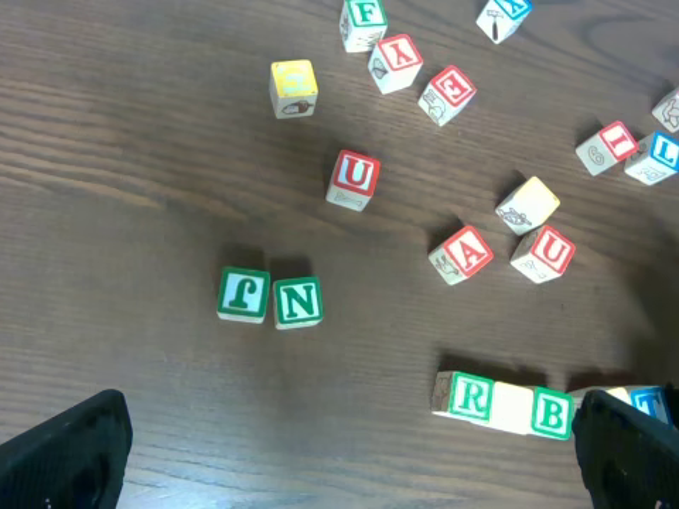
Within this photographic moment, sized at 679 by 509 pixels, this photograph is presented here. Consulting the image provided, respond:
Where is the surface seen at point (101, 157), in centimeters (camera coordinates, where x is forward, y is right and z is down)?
(32.9, -17.0, -6.9)

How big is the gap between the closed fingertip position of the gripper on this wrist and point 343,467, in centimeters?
23.7

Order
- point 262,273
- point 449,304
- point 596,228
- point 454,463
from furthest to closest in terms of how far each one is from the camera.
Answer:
point 596,228 → point 449,304 → point 454,463 → point 262,273

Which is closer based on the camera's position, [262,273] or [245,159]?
[262,273]

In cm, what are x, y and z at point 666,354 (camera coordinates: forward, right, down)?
(37.4, 27.3, 8.3)

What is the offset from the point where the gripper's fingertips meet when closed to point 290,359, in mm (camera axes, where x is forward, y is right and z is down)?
(223, -34, 39)

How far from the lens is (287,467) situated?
0.300 m

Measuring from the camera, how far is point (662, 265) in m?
0.396

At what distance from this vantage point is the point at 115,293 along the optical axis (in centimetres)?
30.8

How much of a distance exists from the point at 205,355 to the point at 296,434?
8.0cm

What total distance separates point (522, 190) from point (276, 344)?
0.718 ft

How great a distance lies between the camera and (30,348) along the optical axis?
0.951ft

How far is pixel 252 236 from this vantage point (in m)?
0.335

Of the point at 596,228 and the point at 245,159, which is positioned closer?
the point at 245,159

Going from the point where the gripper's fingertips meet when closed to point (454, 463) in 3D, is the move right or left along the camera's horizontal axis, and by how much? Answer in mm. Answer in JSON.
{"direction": "right", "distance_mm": 80}

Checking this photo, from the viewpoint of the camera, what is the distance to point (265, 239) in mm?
336

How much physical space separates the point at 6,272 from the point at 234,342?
0.153 meters

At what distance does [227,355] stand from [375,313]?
108mm

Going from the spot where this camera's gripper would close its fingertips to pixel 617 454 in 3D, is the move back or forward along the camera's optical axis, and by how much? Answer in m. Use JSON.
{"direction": "back", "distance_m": 0.020}

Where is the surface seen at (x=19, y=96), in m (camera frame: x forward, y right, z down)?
(0.330, -0.229, -0.113)

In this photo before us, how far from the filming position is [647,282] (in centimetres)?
38.9

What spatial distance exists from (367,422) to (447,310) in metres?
0.102

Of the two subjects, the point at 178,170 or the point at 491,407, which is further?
the point at 178,170

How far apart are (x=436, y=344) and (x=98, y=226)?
253 mm

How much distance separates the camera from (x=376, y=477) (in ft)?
1.010

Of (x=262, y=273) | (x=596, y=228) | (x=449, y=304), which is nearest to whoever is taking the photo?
(x=262, y=273)

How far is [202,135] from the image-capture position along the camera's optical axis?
0.348 metres
